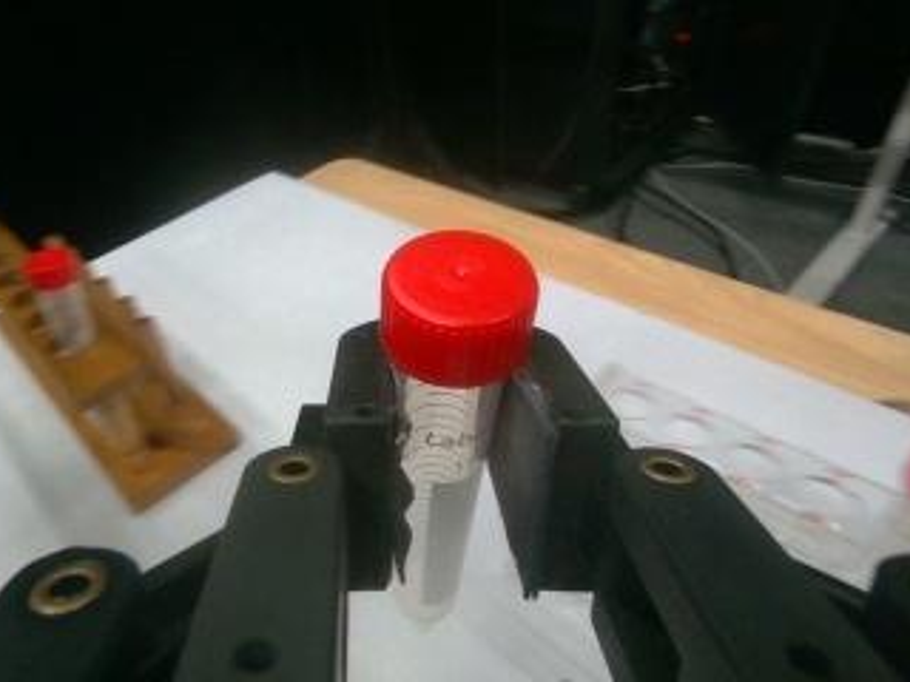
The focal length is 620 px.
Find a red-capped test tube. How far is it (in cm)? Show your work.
Position in the image: (49, 262)
Endpoints: (45, 248), (81, 347)
Span in the image = sqrt((81 - 45)^2 + (347 - 248)^2) = 105 px
Actual span: about 4.9 cm
Depth = focal length * actual span / span in the image = 620 * 4.9 / 105 = 28.9 cm
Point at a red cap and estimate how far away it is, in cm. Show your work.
Position in the image: (462, 282)
Endpoints: (459, 231), (459, 385)
Span in the image = 385 - 231 = 154 px
Actual span: about 1.9 cm
Depth = focal length * actual span / span in the image = 620 * 1.9 / 154 = 7.6 cm
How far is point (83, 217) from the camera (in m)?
1.10
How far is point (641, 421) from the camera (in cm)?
24.5
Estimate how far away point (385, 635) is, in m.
0.26
